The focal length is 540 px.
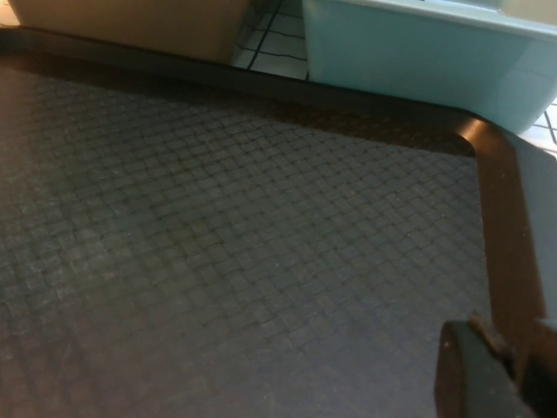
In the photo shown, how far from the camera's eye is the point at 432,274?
26.5 cm

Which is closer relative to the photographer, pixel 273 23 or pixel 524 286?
pixel 524 286

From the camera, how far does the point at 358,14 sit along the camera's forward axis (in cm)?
32.4

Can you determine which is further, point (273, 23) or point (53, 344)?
point (273, 23)

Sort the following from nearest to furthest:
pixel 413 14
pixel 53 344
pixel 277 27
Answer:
pixel 53 344
pixel 413 14
pixel 277 27

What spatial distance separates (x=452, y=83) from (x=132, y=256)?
0.741 ft

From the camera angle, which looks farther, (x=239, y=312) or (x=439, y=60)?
(x=439, y=60)

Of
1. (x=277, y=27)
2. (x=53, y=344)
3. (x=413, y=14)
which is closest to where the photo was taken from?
(x=53, y=344)

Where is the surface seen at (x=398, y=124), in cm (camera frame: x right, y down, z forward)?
(7.9, -5.6, 35.7)

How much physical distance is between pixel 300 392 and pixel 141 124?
0.194m

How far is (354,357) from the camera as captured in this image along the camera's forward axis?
0.229 meters

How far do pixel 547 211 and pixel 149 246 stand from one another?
0.199 meters

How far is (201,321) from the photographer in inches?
9.30

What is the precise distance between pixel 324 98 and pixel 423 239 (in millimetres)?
131

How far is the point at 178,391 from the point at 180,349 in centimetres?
1.8

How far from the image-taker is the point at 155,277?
0.825 feet

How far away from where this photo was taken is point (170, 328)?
0.232m

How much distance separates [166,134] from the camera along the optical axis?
1.075 feet

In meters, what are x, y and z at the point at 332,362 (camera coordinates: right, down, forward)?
(0.022, 0.064, 0.226)

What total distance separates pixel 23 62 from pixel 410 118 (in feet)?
0.851

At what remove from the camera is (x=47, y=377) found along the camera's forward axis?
0.212m

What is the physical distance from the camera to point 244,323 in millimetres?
237

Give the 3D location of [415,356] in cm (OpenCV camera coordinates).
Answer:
(5.8, 6.3, 23.1)
